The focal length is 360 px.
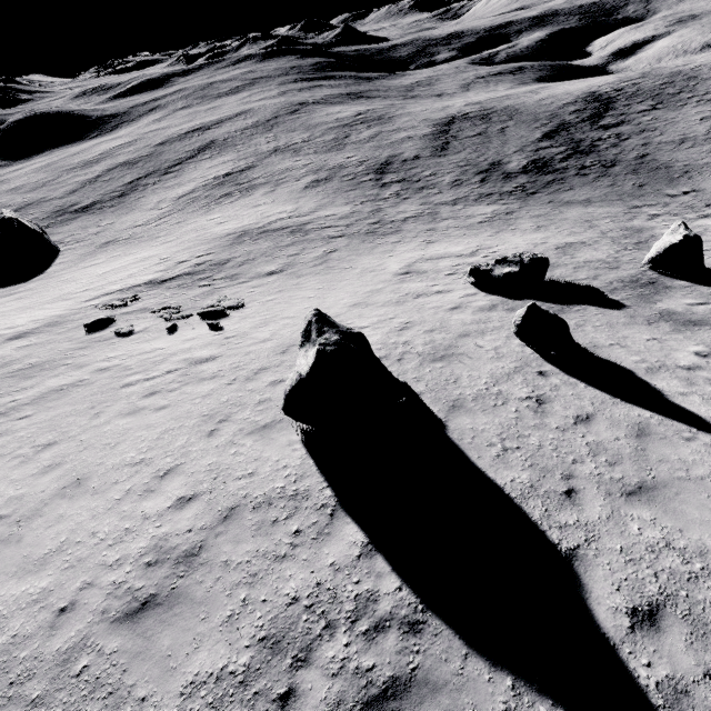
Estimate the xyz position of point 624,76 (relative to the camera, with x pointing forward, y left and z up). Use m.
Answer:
(53.16, -40.28, 41.78)

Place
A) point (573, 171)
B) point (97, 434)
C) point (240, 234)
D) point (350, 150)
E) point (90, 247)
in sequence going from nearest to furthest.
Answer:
point (97, 434) → point (240, 234) → point (573, 171) → point (90, 247) → point (350, 150)

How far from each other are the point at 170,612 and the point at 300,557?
219cm

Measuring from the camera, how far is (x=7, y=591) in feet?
20.7

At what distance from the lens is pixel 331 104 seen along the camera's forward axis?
75.6 m

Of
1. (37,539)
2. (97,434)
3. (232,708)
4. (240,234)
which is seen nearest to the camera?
(232,708)

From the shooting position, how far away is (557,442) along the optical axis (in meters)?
7.96

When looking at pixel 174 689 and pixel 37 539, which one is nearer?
pixel 174 689

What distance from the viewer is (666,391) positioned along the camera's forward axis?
30.4ft

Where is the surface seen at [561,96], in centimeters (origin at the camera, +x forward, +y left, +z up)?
(4972, -2882, 3628)

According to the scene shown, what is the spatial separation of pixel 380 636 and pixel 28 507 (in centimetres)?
802

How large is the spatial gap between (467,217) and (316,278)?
15.1 meters

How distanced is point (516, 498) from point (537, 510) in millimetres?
398

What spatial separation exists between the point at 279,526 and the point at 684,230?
2103cm

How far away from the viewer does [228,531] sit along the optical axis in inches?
270

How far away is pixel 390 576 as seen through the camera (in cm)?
596

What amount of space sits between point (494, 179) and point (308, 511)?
36.7m

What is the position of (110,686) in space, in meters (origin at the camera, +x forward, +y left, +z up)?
(5.11, 3.52, -4.75)

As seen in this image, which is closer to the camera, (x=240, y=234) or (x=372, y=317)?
(x=372, y=317)

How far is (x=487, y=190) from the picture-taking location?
107 ft

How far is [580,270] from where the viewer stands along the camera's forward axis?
18.0 meters

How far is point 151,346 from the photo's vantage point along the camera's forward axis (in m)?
14.3

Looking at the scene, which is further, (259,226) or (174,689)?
(259,226)
